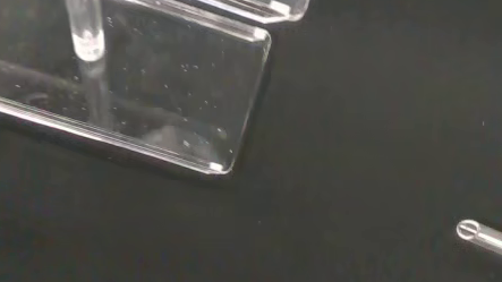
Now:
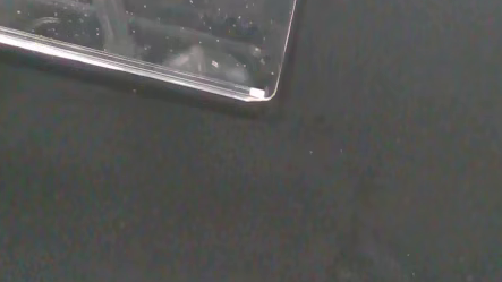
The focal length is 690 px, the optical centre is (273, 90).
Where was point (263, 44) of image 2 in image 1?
[224, 126]
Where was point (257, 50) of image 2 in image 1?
[219, 131]
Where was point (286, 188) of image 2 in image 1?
[235, 252]
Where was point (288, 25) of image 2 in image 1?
[247, 111]
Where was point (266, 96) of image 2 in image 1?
[224, 170]
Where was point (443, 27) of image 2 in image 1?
[380, 122]
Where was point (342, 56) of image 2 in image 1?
[292, 140]
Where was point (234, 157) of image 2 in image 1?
[191, 223]
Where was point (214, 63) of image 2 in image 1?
[181, 140]
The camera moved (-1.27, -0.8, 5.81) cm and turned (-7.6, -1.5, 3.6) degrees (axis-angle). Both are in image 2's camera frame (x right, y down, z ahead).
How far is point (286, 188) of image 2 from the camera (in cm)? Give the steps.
Same point in image 1: (235, 252)
Lens distortion: small
Corrected for the turn = (235, 252) rotated by (7.6, 1.5, -3.6) degrees = (261, 159)
Disparity in y = 159 - 188 = -29 px
Pixels from centre = 159 - 90 = 69 px
Depth = (focal length * move down - pixels from centre * move ahead) / disparity = (690 * (-0.8) - 69 * 5.81) / (-29) = (-552 - 400.89) / (-29) = -952.89 / (-29) = 32.9 cm
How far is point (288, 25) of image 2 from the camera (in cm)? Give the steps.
Same point in image 1: (247, 111)
Lens distortion: small
Corrected for the turn = (247, 111) rotated by (7.6, 1.5, -3.6) degrees = (264, 20)
Disparity in x = 264 - 288 = -24 px
Pixels from centre = 264 - 273 = -9 px
Depth = (focal length * move right - pixels from centre * move ahead) / disparity = (690 * (-1.27) - (-9) * 5.81) / (-24) = (-876.3 - (-52.29)) / (-24) = -824.01 / (-24) = 34.3 cm
